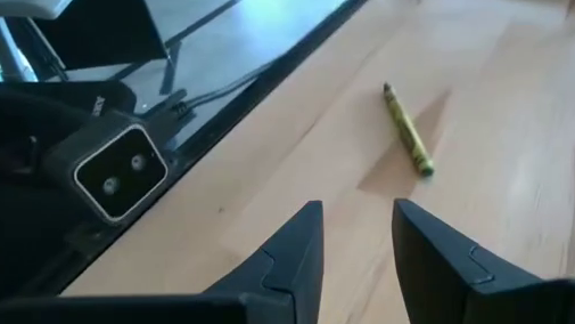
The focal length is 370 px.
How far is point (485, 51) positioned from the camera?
0.974 ft

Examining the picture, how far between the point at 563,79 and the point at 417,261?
27.2cm

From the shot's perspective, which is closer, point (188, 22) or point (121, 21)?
point (121, 21)

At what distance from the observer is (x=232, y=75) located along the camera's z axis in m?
1.691

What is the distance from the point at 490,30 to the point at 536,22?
0.047 metres

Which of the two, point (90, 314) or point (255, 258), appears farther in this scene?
point (255, 258)

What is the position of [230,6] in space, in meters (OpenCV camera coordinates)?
(-0.333, -0.919, 2.192)

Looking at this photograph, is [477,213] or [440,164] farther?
[440,164]

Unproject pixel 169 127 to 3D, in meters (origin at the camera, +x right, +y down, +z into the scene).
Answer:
(-0.071, -0.021, 0.228)

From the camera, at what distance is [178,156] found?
0.239 metres

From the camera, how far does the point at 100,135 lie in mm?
193

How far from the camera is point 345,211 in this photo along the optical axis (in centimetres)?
21.0

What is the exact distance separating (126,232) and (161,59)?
5.930 ft

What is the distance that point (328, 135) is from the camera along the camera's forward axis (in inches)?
9.92

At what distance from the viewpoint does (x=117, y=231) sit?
0.217m

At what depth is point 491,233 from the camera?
0.617 feet

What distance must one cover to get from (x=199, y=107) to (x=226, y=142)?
2.9 centimetres

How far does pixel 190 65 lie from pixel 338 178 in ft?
5.559

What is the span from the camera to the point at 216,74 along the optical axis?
170.3 cm

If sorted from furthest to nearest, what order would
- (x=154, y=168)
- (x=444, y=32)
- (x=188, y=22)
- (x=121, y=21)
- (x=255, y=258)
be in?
(x=188, y=22)
(x=121, y=21)
(x=444, y=32)
(x=154, y=168)
(x=255, y=258)

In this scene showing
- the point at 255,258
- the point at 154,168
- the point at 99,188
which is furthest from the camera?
the point at 154,168

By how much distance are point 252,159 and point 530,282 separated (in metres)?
0.200

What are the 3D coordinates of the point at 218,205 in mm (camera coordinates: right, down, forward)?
(-40, 26, 224)
